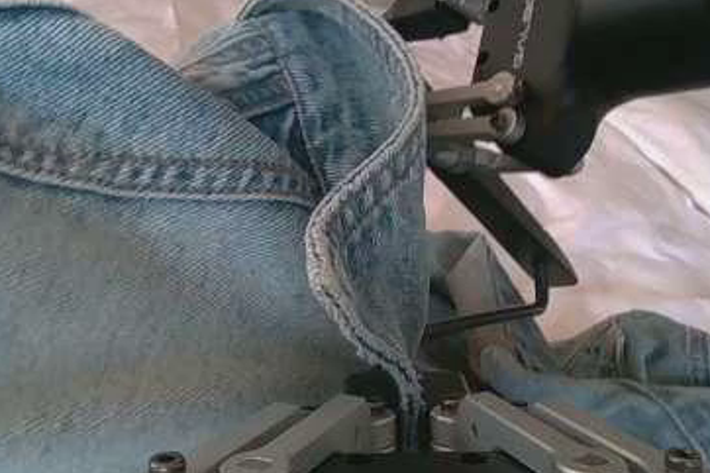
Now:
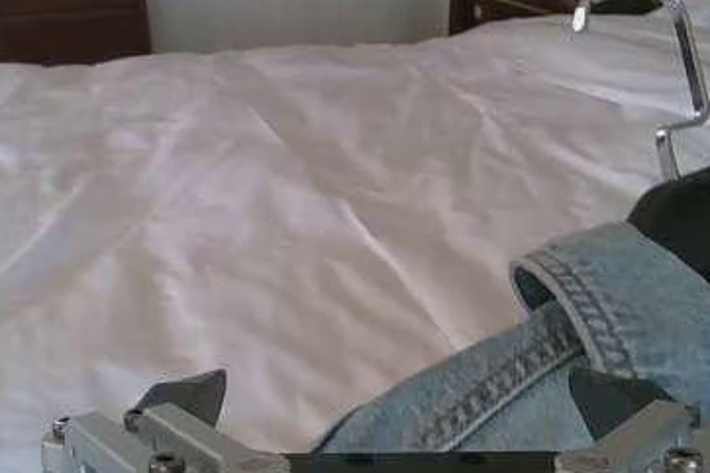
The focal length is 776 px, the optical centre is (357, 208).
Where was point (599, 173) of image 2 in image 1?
hidden
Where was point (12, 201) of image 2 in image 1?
out of view
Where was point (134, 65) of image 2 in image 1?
out of view
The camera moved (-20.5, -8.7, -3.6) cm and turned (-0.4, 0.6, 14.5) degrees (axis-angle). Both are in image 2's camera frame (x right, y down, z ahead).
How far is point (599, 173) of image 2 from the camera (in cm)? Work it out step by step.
Same point in image 1: hidden, so can't triangulate
Estimated depth ≈ 100.7 cm
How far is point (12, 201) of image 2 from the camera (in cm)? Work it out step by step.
Same point in image 1: out of view, so can't triangulate
Estimated depth ≈ 89.2 cm
